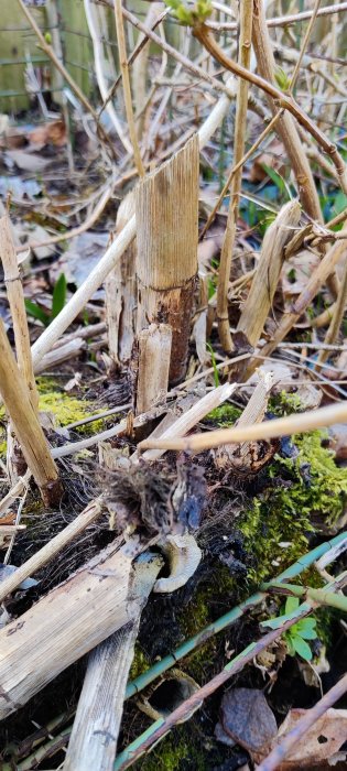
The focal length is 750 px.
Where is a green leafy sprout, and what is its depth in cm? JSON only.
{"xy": [295, 630], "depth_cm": 30.2}
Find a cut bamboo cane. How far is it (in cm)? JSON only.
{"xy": [169, 248], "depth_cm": 29.3}
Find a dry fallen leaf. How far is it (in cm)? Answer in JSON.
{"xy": [248, 719], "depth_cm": 29.9}
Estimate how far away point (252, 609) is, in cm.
31.1
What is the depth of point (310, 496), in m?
0.340
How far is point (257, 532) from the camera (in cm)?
32.0
